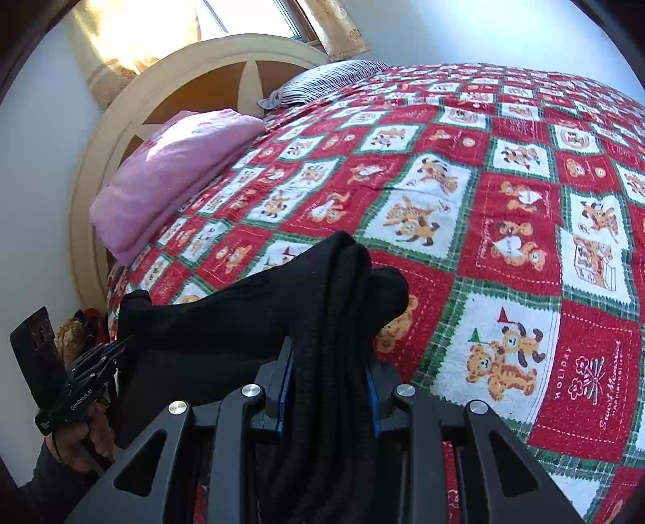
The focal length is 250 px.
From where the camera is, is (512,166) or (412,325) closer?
(412,325)

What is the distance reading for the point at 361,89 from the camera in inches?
25.31

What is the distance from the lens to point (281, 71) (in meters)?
0.942

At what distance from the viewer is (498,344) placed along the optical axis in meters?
0.118

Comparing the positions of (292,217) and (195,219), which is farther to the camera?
(195,219)

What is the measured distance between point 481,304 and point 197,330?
196mm

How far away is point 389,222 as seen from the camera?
20.9 centimetres

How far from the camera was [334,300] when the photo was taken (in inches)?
3.92

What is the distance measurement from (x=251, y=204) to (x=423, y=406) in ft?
1.152

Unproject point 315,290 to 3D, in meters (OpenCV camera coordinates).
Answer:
(-0.005, 0.005, 0.104)

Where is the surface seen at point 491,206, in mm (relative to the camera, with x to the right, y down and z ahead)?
(149, -64, 181)

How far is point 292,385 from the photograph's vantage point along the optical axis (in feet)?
0.269

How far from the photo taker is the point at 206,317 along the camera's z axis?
15.3 cm

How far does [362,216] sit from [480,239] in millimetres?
109

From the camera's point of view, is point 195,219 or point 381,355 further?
point 195,219

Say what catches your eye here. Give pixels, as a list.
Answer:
- cream headboard [161,85]

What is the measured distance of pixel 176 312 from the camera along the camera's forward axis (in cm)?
17.4

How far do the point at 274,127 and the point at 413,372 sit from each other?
74.8 centimetres
